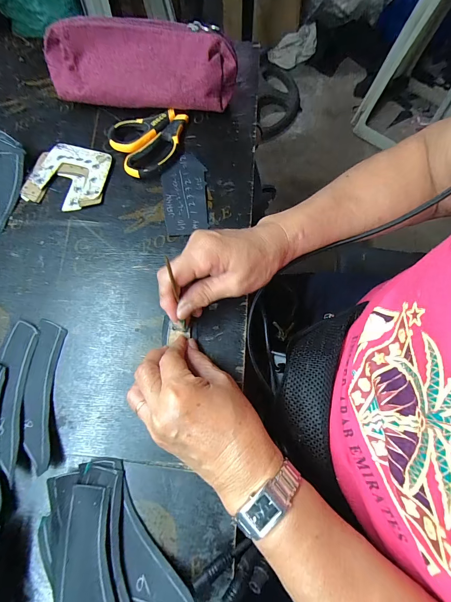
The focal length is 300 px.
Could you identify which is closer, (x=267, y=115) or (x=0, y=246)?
(x=0, y=246)

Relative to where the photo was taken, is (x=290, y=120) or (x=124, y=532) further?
(x=290, y=120)

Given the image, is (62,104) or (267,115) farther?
(267,115)

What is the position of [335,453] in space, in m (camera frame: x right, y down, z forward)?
(0.098, 0.136, 0.266)

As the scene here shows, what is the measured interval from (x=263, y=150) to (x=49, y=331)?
47.58 inches

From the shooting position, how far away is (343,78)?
53.95 inches

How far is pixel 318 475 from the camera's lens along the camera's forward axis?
0.282 metres

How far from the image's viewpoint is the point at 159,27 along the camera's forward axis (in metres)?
0.339

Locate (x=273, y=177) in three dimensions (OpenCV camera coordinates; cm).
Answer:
(19.4, -50.6, 121.6)

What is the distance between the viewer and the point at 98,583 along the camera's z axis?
23.0 cm

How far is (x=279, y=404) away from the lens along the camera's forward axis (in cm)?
32.0

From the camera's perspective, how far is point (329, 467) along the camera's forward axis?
0.931 feet

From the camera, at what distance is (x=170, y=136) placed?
0.370 m

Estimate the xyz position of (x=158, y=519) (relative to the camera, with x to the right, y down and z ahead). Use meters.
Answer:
(-0.057, 0.186, 0.254)

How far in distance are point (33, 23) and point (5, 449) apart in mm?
1755

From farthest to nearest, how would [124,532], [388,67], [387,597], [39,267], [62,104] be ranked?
[388,67]
[62,104]
[39,267]
[124,532]
[387,597]

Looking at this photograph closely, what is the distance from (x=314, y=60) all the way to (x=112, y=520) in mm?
1821

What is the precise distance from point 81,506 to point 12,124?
467mm

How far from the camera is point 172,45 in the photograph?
0.345 meters

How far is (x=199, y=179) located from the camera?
1.176ft

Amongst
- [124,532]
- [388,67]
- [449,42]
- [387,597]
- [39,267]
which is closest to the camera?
[387,597]

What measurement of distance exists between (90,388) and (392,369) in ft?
0.872

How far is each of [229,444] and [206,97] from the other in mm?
379
